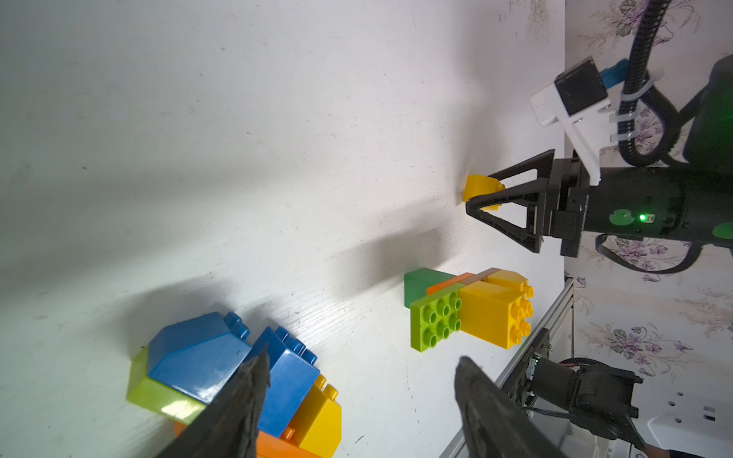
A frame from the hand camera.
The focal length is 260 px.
From the camera, how far is the surface at (219, 246), in cm? Just the number.
14.8

What's the difference between how far the surface at (462, 58) is and how far the surface at (72, 355) is from the camera, in cm? Just the number.
17.7

Find the depth of the surface at (443, 376). Report lengths in cm. Just the number.
30.8

How far from the camera would you say the surface at (291, 178) is, in cm? Just the number.
17.2

Compute the depth of the surface at (530, 362) in camera coordinates. Report lengths in cm. Just the number.
45.9

Estimate the distance that separates the surface at (246, 158) and the surface at (291, 178). Report lengths in cm. Just the number.
2.9

Compute the depth of the surface at (246, 158) in camera coordinates. Report lengths in cm. Just the number.
15.4

The surface at (72, 355) from the surface at (443, 376), distance, in cm? Just the number.
32.0

